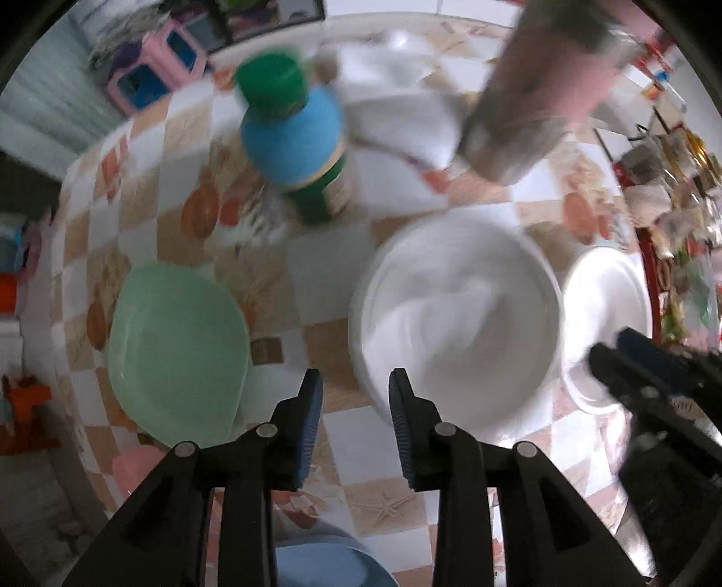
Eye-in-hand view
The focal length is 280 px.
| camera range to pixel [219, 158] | 20.1 cm. |
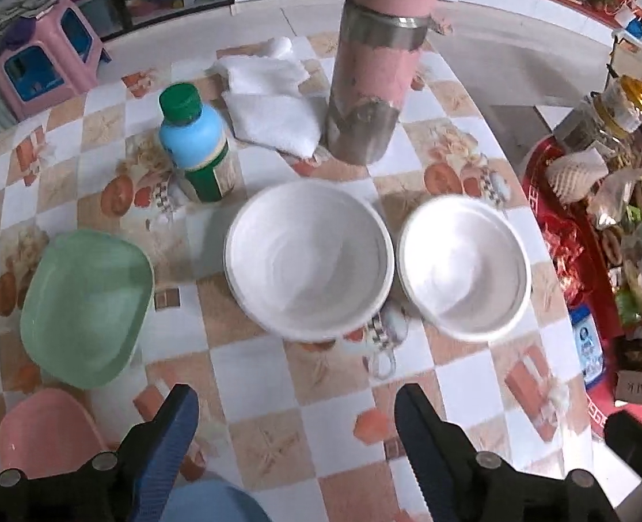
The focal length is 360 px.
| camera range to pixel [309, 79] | 39.0 cm. |
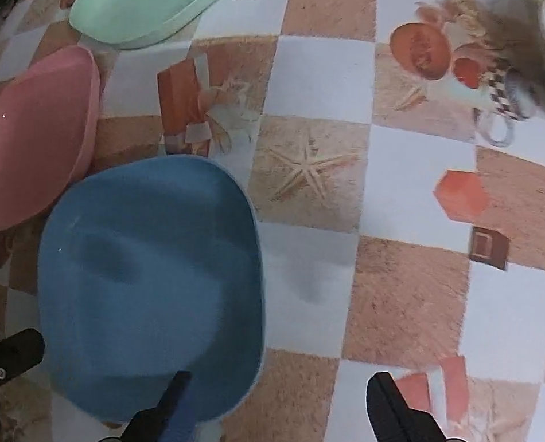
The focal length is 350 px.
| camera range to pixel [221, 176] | 17.5 cm. |
